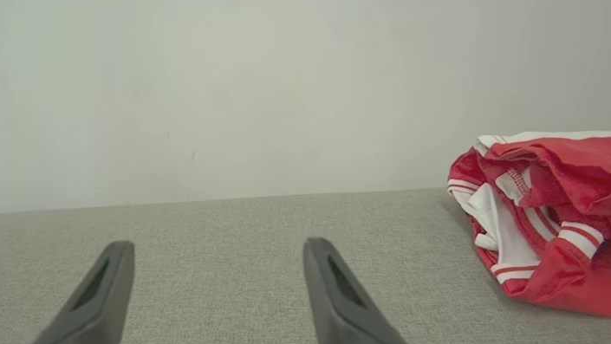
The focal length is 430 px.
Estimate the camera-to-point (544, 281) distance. 27.2 cm.
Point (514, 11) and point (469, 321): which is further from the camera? Point (514, 11).
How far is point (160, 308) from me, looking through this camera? 27.5 cm.
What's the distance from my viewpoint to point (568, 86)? 63.7 cm.
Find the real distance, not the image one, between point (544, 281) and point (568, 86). 45.2 cm.
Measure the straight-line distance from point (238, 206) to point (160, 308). 18.4 cm.
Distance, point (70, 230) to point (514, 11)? 59.1 cm.
